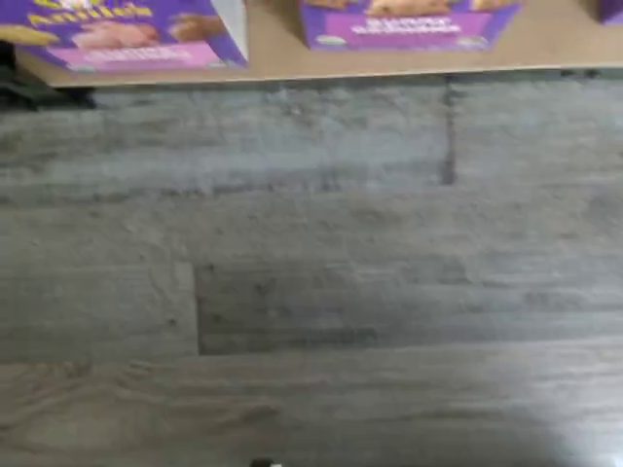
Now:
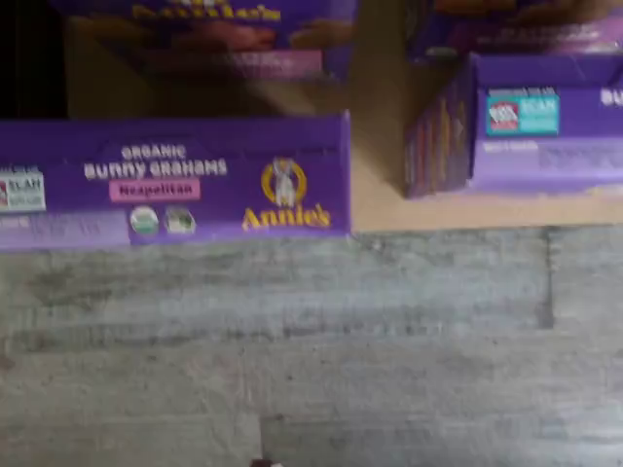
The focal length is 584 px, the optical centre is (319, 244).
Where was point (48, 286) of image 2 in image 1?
[1, 150]
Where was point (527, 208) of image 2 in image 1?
[417, 56]
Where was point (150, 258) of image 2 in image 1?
[92, 123]
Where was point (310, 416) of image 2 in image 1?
[238, 266]
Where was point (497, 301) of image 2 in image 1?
[405, 160]
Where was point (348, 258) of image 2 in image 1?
[271, 122]
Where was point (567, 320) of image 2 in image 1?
[467, 177]
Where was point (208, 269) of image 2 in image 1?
[145, 133]
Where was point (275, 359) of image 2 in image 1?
[207, 215]
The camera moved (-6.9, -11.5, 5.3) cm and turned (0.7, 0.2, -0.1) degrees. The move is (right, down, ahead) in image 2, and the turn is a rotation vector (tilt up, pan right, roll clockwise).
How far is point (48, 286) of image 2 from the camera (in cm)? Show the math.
Match in image 1: (1, 150)
Lens distortion: small
Without the rotation = (1, 150) rotated by (-0.7, -0.2, 0.1) degrees = (-1, 157)
Disparity in y = 157 - 286 = -129 px
Pixels from centre = 157 - 244 = -87 px
Depth = (focal length * move down - pixels from centre * move ahead) / disparity = (584 * (-11.5) - (-87) * 5.3) / (-129) = (-6716 - (-461.1)) / (-129) = -6254.9 / (-129) = 48.5 cm
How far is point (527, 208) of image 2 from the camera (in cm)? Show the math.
Match in image 1: (417, 56)
Lens distortion: small
Without the rotation = (417, 56) rotated by (-0.7, -0.2, 0.1) degrees = (415, 64)
Disparity in y = 64 - 208 = -144 px
Pixels from centre = 64 - 244 = -180 px
Depth = (focal length * move down - pixels from centre * move ahead) / disparity = (584 * (-11.5) - (-180) * 5.3) / (-144) = (-6716 - (-954)) / (-144) = -5762 / (-144) = 40.0 cm
